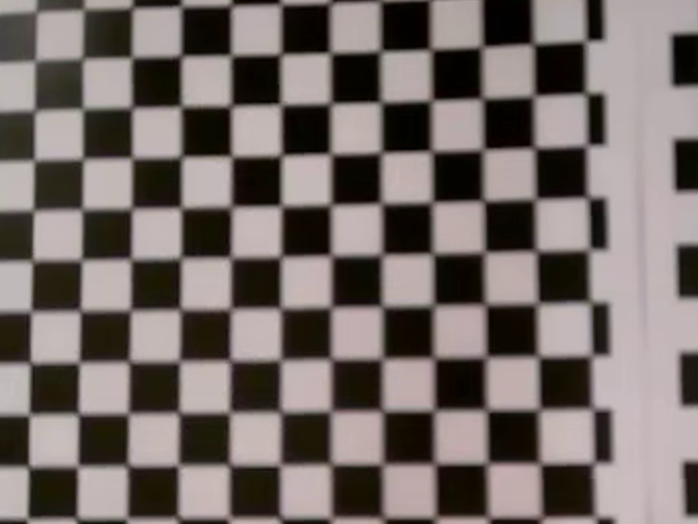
the spot at pixel (555, 1) depth value: 10.3 centimetres
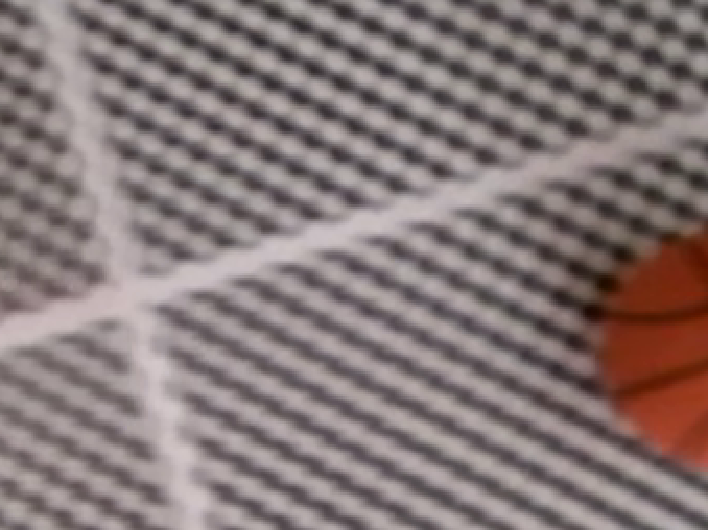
the spot at pixel (683, 328) depth value: 18.3 centimetres
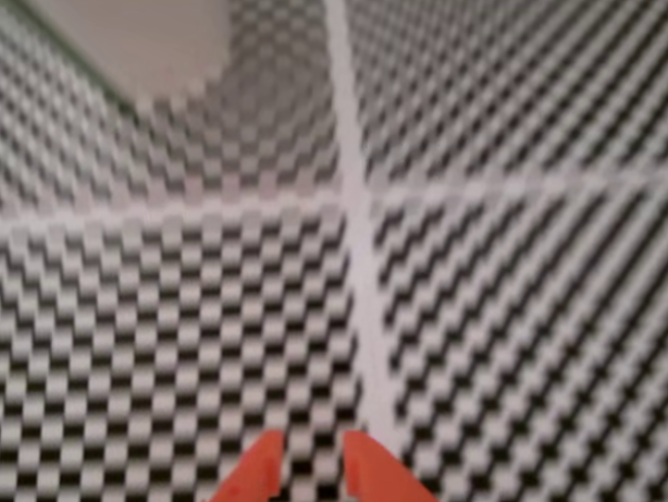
the spot at pixel (406, 297) depth value: 12.2 centimetres
